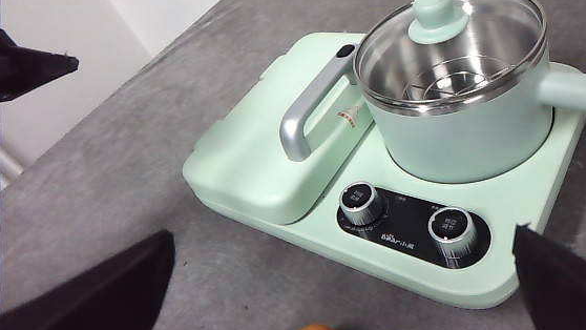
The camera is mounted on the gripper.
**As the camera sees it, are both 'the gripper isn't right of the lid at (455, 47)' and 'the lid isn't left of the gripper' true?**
yes

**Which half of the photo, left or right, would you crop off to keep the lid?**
left

